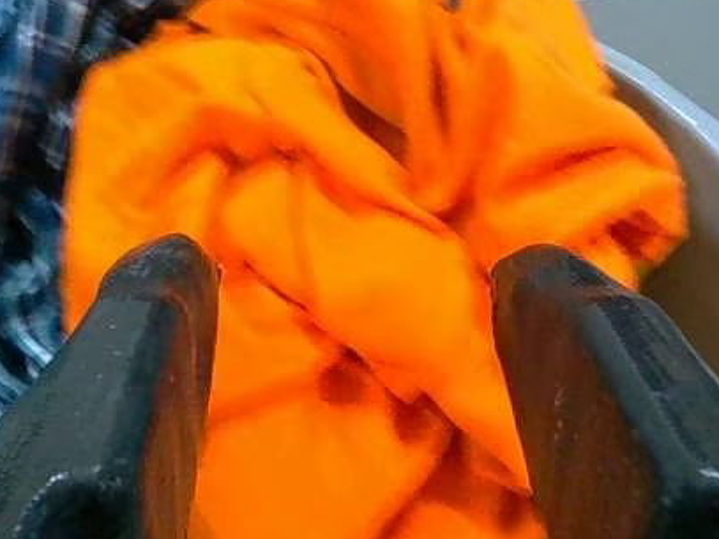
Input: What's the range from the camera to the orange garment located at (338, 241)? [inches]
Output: 6.5 inches
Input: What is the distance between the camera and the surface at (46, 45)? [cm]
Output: 21.1 centimeters
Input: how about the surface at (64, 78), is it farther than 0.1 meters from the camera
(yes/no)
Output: yes
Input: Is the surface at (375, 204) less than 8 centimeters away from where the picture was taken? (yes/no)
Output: no
